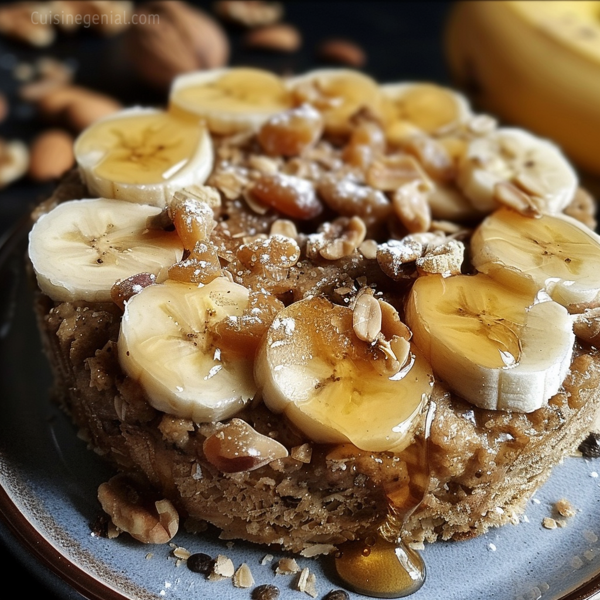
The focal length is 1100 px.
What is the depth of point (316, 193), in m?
0.229
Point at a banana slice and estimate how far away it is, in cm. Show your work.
Position in the image: (338, 379)
Endpoints: (266, 334), (413, 426)
Apparent size = sqrt((413 - 266)**2 + (426 - 334)**2) = 173 px
Actual size ~ 2.9 cm
Depth = focal length * actual size / apparent size = 1100 * 2.9 / 173 = 18.4 cm
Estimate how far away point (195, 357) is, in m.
0.187
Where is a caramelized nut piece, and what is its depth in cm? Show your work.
Position in the image: (241, 448)
Endpoints: (203, 446), (286, 450)
Apparent size = sqrt((286 - 203)**2 + (450 - 446)**2) = 83 px
Actual size ~ 1.4 cm
Depth = focal length * actual size / apparent size = 1100 * 1.4 / 83 = 18.6 cm
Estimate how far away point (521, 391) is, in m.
0.187
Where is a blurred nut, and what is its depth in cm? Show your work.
Position in the image: (76, 105)
Endpoints: (37, 103), (120, 108)
Apparent size = sqrt((120 - 37)**2 + (108 - 103)**2) = 83 px
Actual size ~ 2.6 cm
Depth = focal length * actual size / apparent size = 1100 * 2.6 / 83 = 34.5 cm
